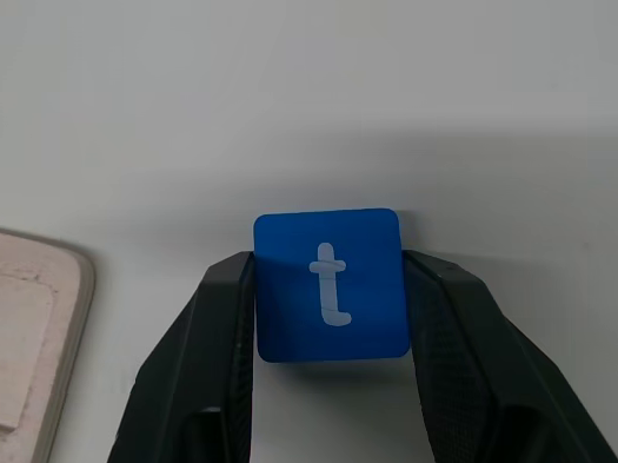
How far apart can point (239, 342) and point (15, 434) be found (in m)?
0.073

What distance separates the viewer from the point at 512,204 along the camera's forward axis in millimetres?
118

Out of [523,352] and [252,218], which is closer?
[523,352]

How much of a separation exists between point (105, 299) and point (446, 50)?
0.363 feet

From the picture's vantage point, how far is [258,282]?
9.3 cm

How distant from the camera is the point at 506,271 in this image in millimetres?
114

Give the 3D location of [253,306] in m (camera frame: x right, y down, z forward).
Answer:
(-0.011, 0.014, 0.089)

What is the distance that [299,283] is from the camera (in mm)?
94

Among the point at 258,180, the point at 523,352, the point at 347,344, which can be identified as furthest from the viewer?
the point at 258,180

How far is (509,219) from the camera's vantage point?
117 mm

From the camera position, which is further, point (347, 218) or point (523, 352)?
point (347, 218)

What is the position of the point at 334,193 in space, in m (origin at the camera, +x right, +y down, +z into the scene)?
(0.006, -0.010, 0.118)

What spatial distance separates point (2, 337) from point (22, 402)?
0.64 inches

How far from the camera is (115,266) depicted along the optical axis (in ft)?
0.373

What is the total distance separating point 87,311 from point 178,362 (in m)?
0.059

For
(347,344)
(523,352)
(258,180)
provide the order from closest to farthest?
(523,352), (347,344), (258,180)

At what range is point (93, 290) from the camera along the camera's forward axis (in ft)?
0.366

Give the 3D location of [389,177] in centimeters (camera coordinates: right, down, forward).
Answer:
(2.0, -1.4, 11.9)

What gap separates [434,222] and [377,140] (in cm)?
2.5

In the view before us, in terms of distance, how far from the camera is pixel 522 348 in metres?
0.068

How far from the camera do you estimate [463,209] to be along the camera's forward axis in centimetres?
11.7

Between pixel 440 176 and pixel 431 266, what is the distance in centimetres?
3.9

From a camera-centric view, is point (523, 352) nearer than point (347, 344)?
Yes
